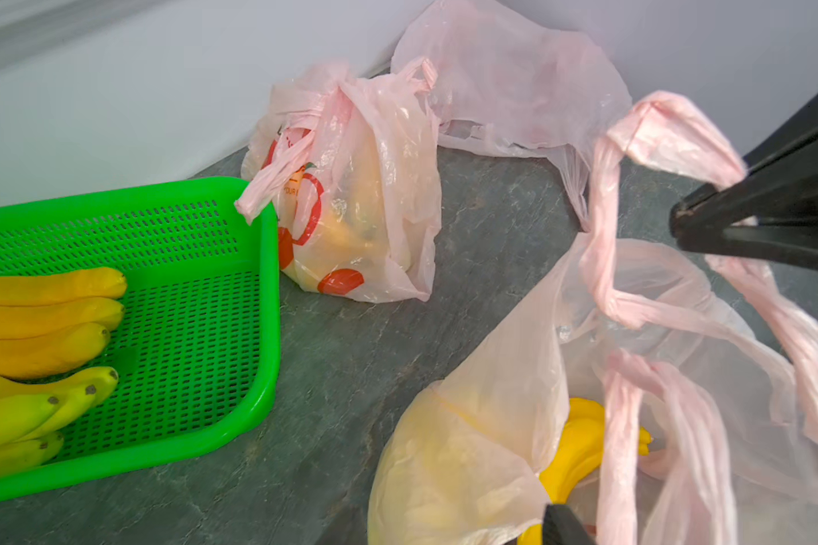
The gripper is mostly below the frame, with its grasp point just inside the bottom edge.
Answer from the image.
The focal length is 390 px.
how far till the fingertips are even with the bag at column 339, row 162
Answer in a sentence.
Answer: That'd be 340 millimetres.
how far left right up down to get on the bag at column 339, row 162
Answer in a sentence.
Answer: The move is 104 millimetres to the left and 39 millimetres up.
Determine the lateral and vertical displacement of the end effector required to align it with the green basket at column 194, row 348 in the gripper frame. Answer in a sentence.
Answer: The in-plane displacement from the gripper axis to the green basket at column 194, row 348 amounts to 271 millimetres to the left and 133 millimetres down.
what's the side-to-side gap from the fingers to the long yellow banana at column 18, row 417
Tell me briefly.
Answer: Looks like 321 millimetres to the left.
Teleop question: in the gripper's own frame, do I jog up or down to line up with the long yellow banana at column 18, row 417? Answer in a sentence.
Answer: In the end effector's frame, the vertical direction toward the long yellow banana at column 18, row 417 is down.
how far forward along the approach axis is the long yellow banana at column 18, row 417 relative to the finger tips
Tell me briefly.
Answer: 163 millimetres.
